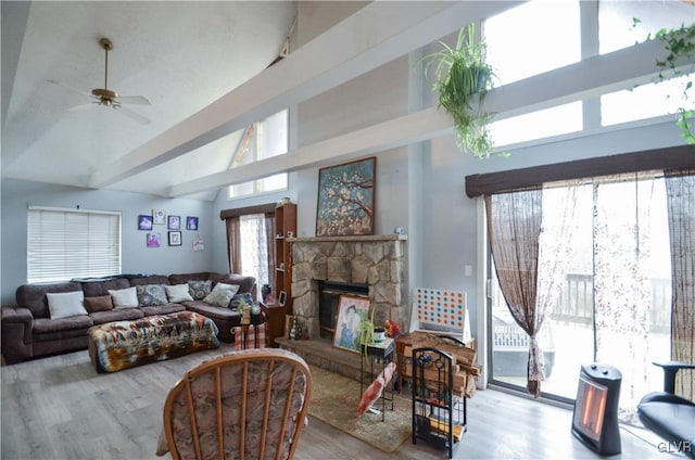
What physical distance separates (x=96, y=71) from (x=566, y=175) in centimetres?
520

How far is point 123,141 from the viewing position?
202 inches

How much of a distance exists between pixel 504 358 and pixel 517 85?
8.60ft

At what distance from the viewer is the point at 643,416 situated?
6.84ft

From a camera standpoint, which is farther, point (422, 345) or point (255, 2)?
point (255, 2)

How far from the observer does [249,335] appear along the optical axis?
13.8 ft

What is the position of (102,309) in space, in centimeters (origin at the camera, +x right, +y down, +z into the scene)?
(-378, 123, 503)

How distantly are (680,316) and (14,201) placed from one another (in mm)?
7988

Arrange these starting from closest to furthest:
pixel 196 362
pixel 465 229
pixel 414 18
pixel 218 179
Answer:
pixel 414 18
pixel 465 229
pixel 196 362
pixel 218 179

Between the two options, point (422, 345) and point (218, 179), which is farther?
point (218, 179)

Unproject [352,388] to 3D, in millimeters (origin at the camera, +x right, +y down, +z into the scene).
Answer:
(50, 1640, 3361)

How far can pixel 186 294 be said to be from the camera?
598 cm

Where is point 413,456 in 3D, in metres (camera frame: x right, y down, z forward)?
(0.47, 1.61, 2.32)

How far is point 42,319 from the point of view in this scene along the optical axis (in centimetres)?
453

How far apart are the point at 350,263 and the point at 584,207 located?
8.04 ft

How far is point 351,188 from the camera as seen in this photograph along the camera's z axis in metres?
4.13

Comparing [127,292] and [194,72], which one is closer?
[194,72]

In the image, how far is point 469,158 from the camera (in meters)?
3.43

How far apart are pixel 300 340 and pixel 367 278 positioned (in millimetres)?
1346

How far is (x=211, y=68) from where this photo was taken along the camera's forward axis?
4.65 meters

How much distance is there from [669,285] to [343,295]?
119 inches

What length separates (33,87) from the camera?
3775 mm

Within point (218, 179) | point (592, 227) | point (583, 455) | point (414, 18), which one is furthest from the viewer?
point (218, 179)
